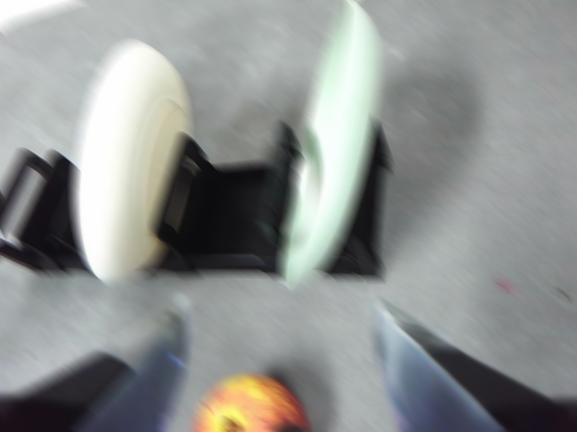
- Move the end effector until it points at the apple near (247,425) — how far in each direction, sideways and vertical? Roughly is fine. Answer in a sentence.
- To line the gripper up with the apple near (247,425), it should move 2 cm to the left and 14 cm down.
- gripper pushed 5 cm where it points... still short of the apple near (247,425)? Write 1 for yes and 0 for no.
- 1
